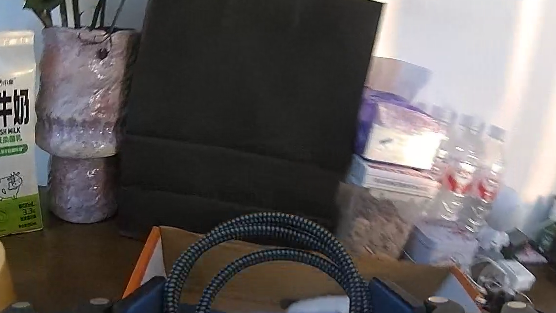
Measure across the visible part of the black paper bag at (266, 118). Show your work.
Physical size ~ 25.4 cm
Edge pixels: (130, 90), (354, 136)
Size in pixels = sqrt((354 - 130)**2 + (136 - 90)**2) = 229 px
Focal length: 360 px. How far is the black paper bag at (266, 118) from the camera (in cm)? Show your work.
Depth = focal length * physical size / size in pixels = 360 * 25.4 / 229 = 39.9 cm
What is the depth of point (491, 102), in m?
0.522
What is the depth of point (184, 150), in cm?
39.9
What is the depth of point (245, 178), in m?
0.417
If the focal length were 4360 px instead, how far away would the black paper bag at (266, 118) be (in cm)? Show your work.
Depth = focal length * physical size / size in pixels = 4360 * 25.4 / 229 = 483.6 cm
